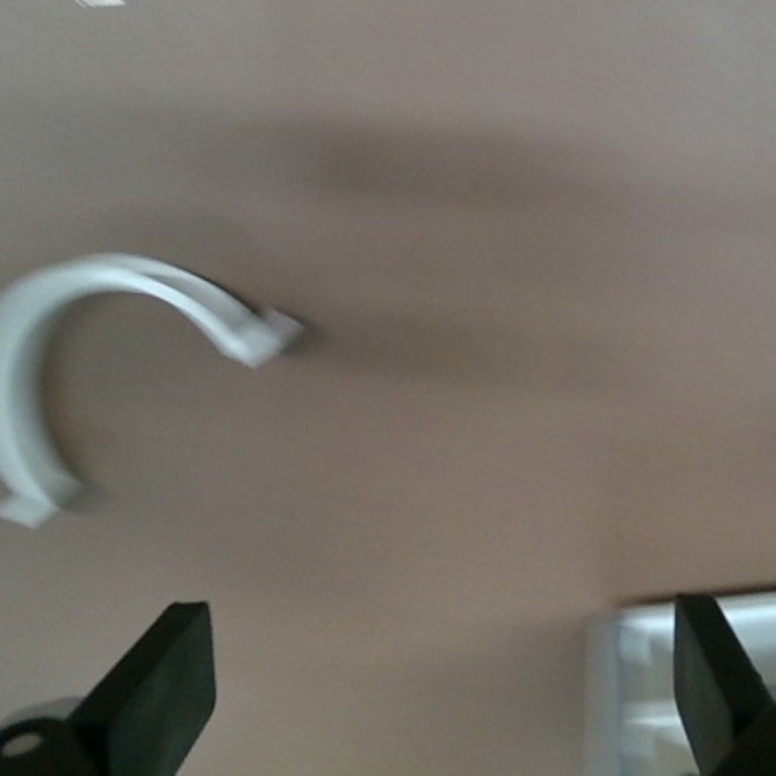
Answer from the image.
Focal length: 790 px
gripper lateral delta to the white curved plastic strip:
0.25 m left
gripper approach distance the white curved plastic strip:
0.25 m
